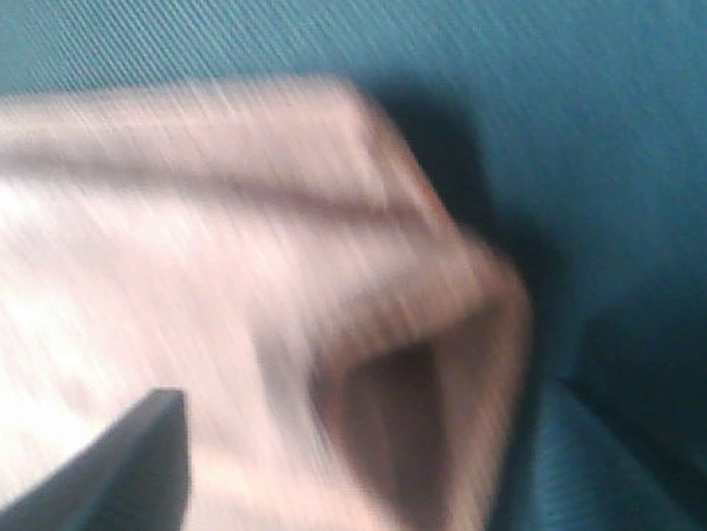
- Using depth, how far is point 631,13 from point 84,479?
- 102 mm
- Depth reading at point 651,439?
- 97 mm
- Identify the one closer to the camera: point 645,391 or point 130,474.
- Point 130,474
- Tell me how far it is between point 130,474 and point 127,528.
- 7 mm
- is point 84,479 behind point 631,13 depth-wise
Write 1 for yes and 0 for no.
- 0
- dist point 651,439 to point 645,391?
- 27 mm
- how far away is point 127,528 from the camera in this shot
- 92 mm
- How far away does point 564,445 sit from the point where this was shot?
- 107 mm
